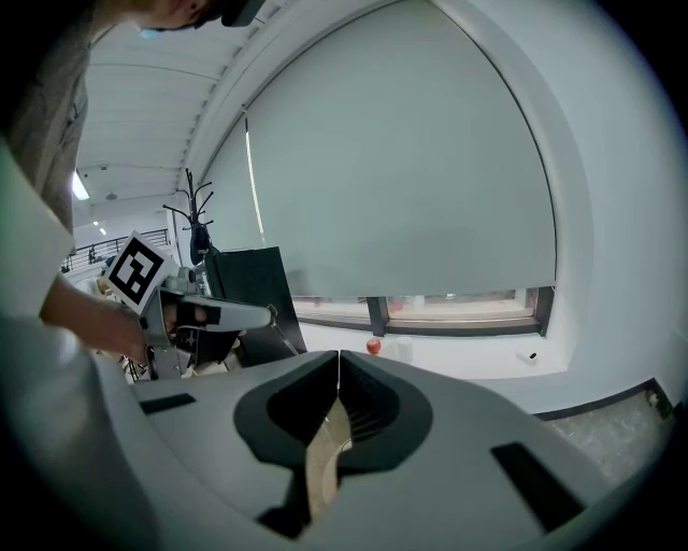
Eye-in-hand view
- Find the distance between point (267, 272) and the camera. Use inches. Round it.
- 31 inches
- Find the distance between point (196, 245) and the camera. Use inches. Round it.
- 32 inches
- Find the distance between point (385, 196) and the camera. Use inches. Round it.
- 27 inches
